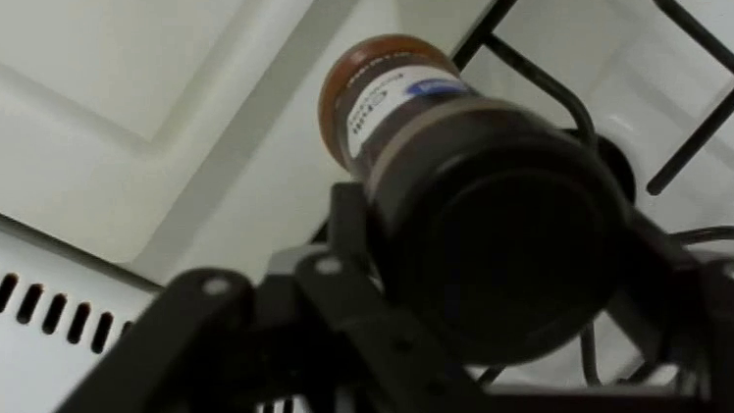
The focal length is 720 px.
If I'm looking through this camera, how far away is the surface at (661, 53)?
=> Approximately 37.3 cm
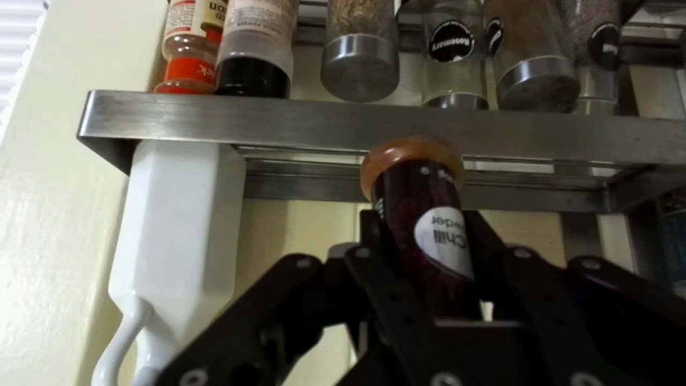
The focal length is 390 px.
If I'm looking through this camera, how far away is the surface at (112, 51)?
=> Approximately 27.2 cm
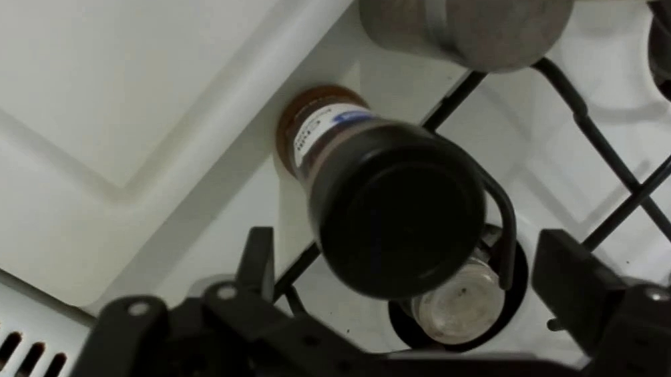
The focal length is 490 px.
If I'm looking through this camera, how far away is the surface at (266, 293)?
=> Approximately 13.0 cm
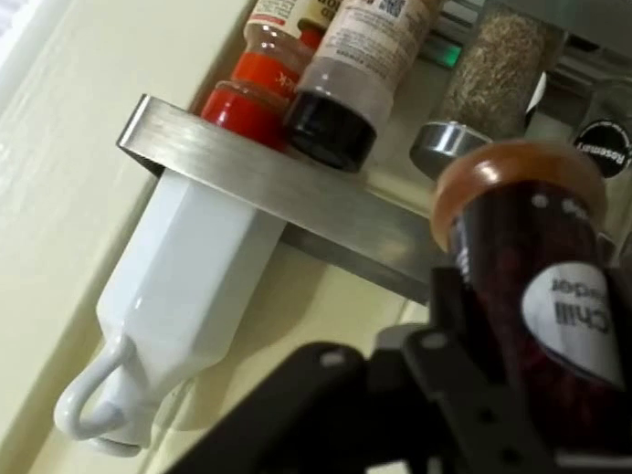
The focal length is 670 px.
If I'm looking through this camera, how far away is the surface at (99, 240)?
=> Approximately 34.9 cm
